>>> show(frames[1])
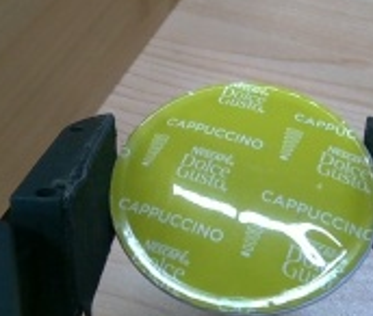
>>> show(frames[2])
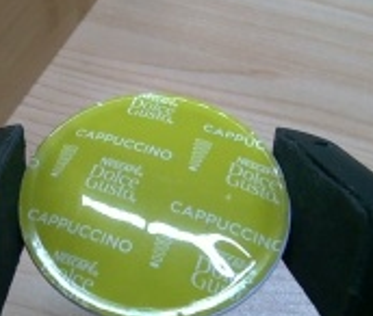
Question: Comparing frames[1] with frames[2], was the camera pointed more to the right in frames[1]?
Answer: no

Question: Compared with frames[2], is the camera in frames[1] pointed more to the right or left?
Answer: left

